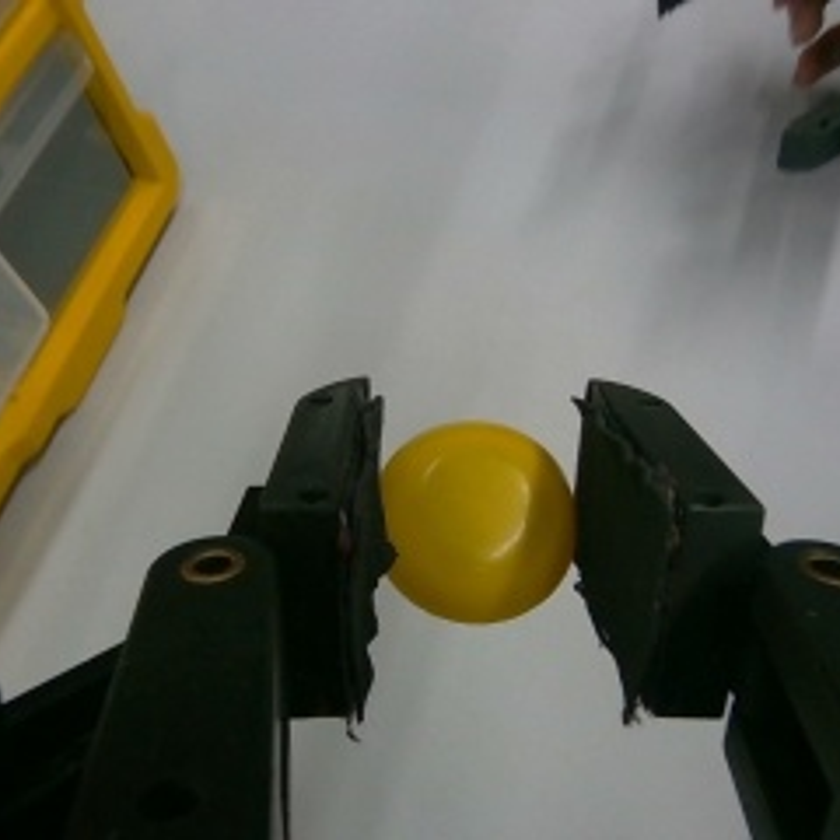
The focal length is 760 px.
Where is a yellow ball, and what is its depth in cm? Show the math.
Pixel: (481, 512)
Opposite edges: (477, 425), (477, 621)
Size in the image = 621 - 425 = 196 px
True size: about 2.3 cm
Depth = focal length * true size / size in the image = 760 * 2.3 / 196 = 8.9 cm
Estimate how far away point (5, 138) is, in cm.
26.5
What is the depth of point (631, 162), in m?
0.363
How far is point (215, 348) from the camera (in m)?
0.341
